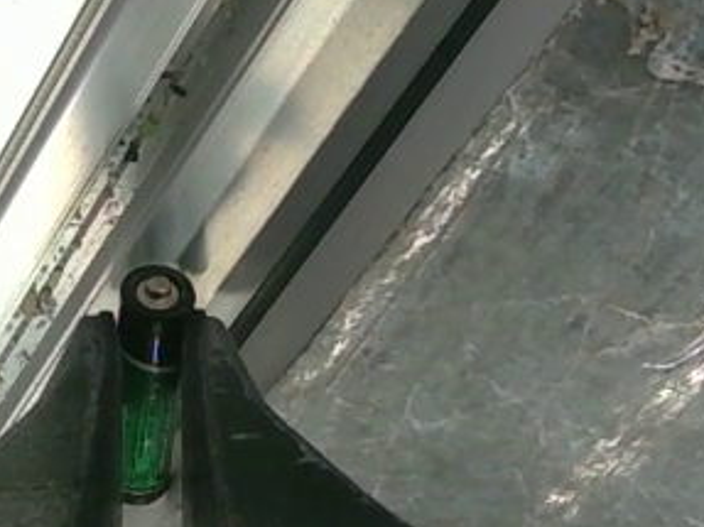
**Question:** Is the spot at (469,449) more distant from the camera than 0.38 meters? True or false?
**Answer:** false

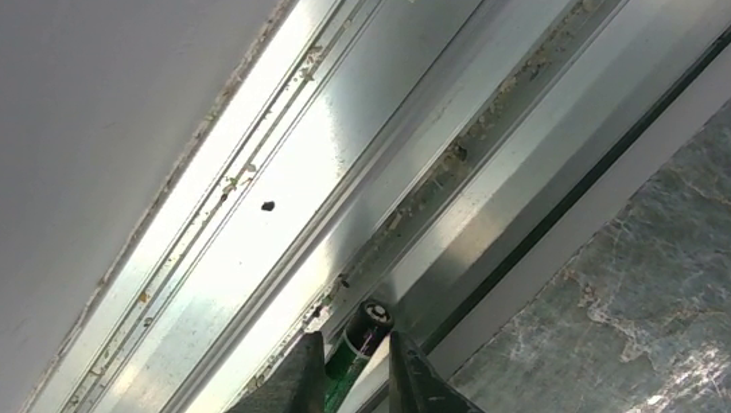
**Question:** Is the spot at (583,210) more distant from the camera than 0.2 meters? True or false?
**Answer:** false

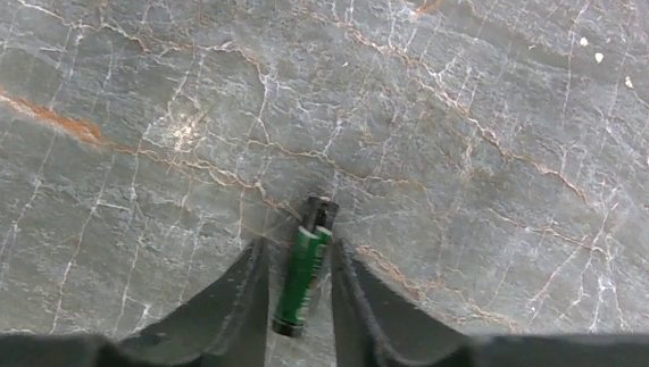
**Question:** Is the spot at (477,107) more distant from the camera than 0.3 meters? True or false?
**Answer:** false

